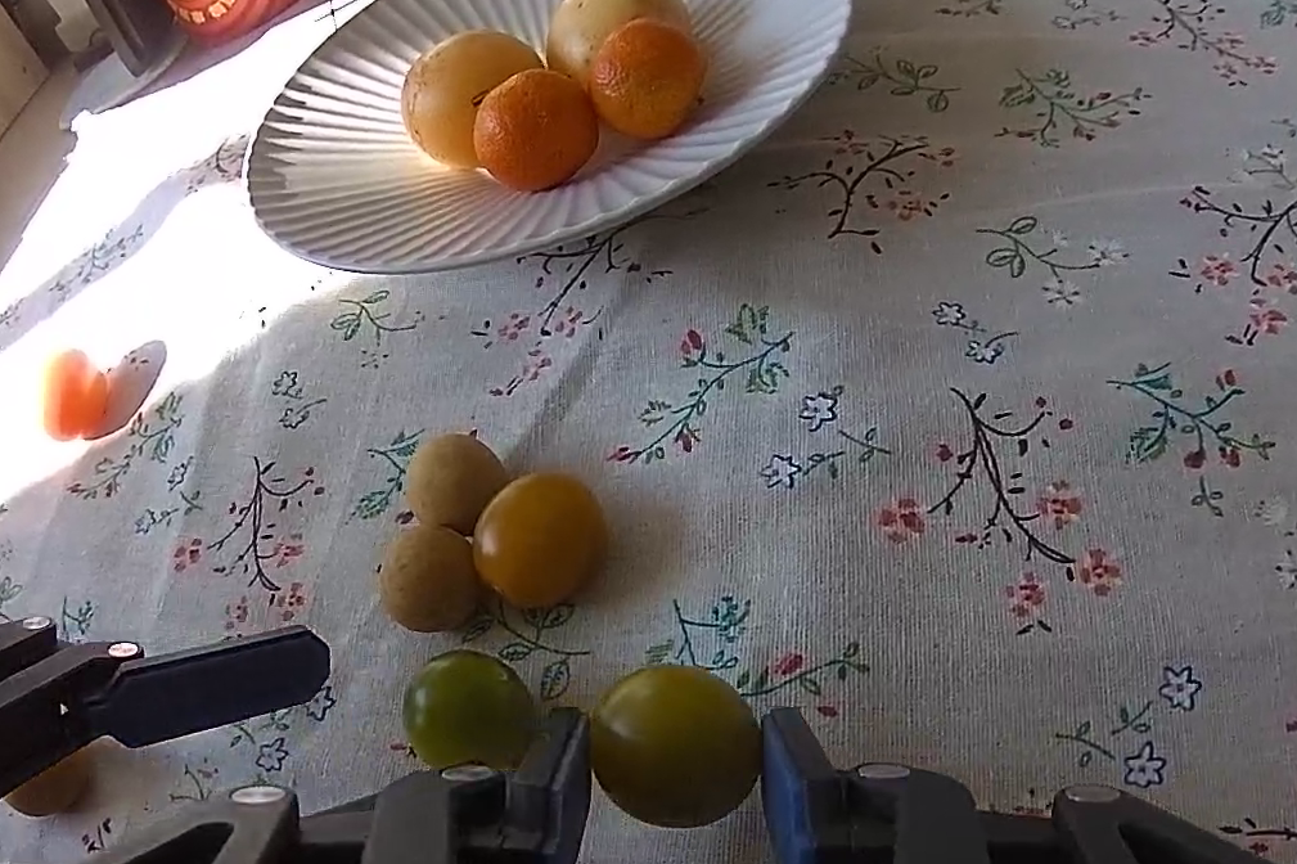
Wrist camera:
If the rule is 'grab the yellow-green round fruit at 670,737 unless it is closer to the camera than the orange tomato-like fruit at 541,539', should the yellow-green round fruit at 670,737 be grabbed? No.
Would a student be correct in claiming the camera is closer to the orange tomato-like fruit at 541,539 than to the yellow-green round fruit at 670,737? No.
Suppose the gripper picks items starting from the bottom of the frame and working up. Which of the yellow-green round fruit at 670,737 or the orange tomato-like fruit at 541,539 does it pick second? The orange tomato-like fruit.
